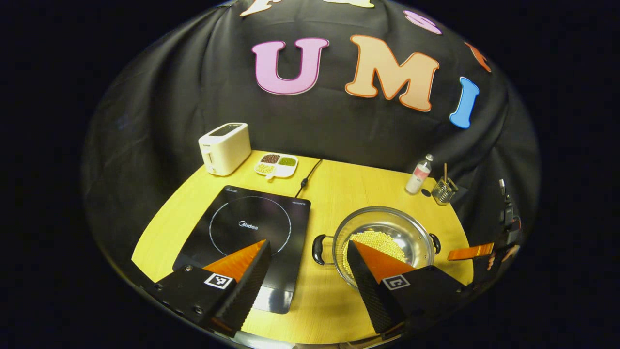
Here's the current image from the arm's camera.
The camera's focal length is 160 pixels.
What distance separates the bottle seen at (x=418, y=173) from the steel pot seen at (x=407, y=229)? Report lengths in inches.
About 10.0 inches apart.

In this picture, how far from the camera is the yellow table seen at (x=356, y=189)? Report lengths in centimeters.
Its depth is about 52.9 centimeters.

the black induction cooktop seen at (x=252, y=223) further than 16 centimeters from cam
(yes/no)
Yes

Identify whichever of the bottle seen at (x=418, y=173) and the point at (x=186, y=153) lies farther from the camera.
The point at (x=186, y=153), it's more distant.

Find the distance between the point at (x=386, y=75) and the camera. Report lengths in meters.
I'd estimate 0.373 meters.

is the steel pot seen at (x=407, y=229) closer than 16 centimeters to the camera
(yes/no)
No

